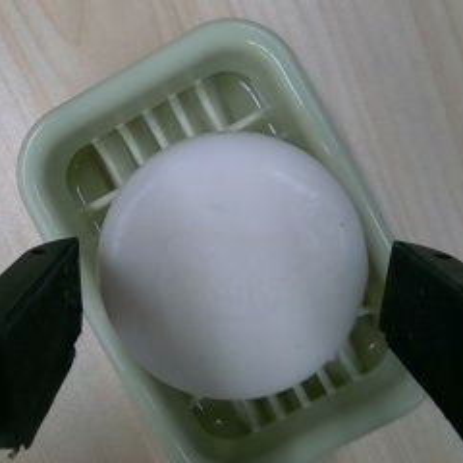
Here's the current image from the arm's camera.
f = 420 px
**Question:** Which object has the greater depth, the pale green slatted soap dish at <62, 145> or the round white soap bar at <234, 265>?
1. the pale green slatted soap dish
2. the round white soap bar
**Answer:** 1

